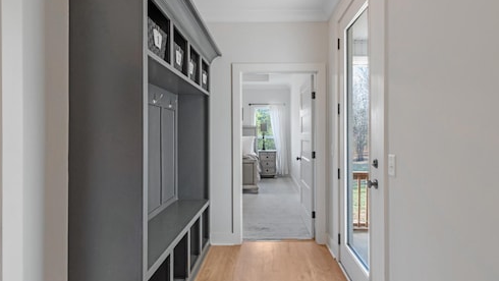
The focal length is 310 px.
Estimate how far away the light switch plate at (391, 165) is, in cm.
166.7
